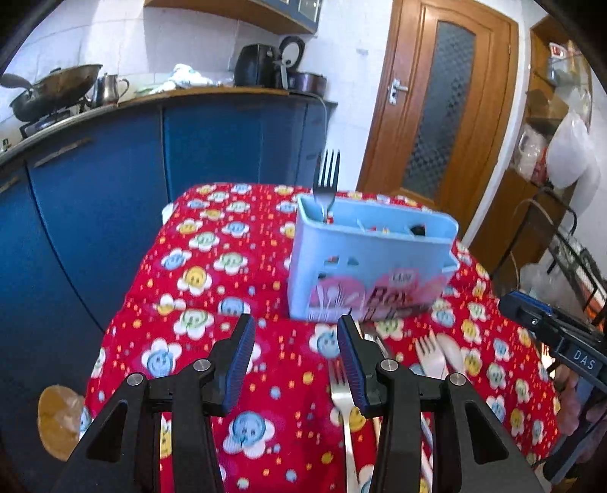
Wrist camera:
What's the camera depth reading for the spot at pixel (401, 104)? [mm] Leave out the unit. 1117
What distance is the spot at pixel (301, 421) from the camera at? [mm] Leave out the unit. 155
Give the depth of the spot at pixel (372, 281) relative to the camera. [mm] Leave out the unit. 207
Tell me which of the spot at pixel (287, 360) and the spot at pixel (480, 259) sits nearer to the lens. spot at pixel (287, 360)
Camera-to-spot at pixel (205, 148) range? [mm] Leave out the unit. 650
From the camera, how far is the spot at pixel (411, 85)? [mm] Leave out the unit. 1013
